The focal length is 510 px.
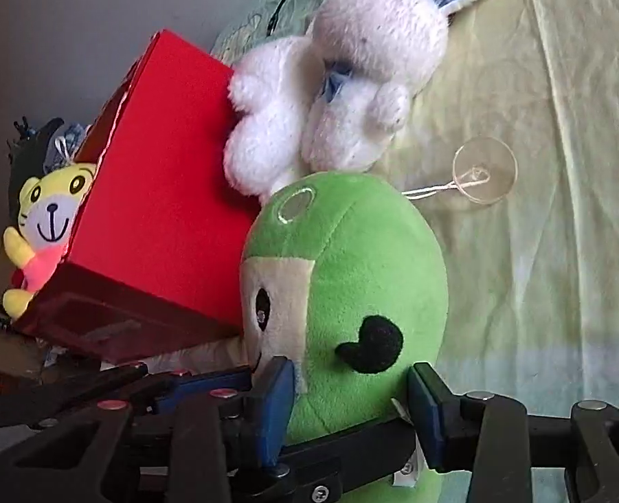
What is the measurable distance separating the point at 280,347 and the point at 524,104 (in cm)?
16.1

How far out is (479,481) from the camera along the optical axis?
6.5cm

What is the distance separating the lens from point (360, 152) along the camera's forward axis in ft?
0.876

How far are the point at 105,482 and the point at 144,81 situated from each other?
30.9 centimetres

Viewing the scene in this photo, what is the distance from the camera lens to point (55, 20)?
79.0 cm

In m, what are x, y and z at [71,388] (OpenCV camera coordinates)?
(-0.094, 0.053, 0.181)

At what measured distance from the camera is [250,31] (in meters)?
0.625

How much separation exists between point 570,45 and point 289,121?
0.169m

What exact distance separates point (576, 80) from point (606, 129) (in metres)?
0.034

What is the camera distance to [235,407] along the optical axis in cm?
9.9

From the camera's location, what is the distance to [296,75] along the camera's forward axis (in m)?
0.315

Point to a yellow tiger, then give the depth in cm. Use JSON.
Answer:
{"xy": [51, 220], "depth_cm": 46.2}

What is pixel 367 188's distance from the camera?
14.4 cm

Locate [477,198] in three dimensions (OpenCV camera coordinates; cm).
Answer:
(7.4, -2.3, 21.9)

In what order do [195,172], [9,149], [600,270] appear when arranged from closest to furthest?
[600,270], [195,172], [9,149]

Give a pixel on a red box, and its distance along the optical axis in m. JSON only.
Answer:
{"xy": [165, 207], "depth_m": 0.313}

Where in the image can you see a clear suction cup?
[484,172]

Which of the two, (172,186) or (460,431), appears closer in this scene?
(460,431)

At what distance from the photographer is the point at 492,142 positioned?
0.736 ft

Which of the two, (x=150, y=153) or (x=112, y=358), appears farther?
(x=112, y=358)
